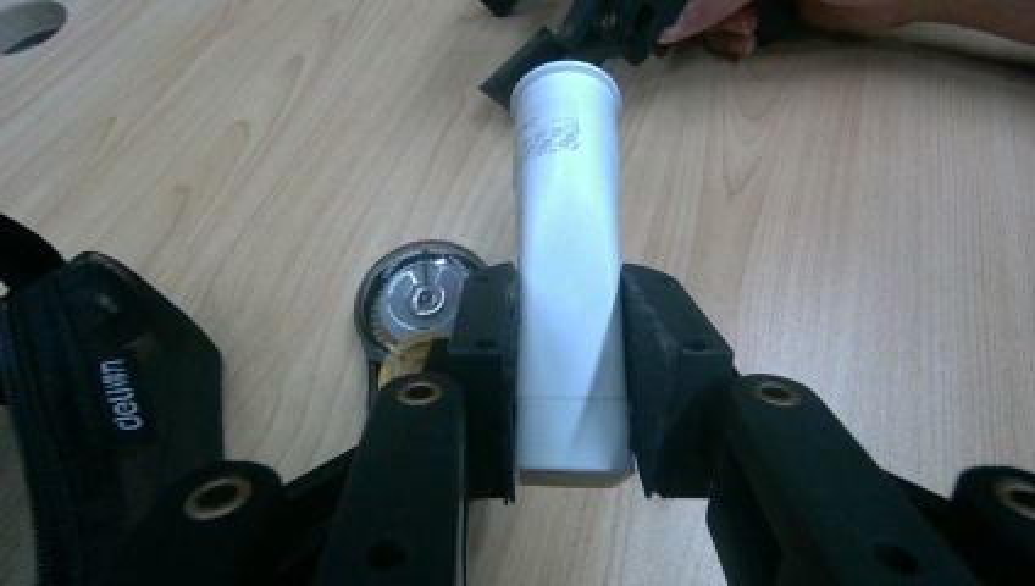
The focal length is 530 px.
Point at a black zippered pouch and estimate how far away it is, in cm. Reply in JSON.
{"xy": [108, 360], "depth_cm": 11.7}
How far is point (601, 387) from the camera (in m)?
0.094
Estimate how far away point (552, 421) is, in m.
0.092
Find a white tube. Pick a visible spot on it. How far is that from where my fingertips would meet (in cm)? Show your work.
Where the fingertips would meet: pixel (562, 329), depth ≈ 11.4 cm
White tube: pixel (565, 101), depth ≈ 13.5 cm
Forward = object depth − fingertip depth = 13.5 − 11.4 = 2.1 cm
Right of the fingertips ≈ 0.3 cm
Down from the fingertips ≈ -5.7 cm
Straight-line distance = √(forward² + right² + down²) = √(2.1² + 0.3² + (-5.7)²) = 6.1 cm
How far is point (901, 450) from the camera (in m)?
0.166
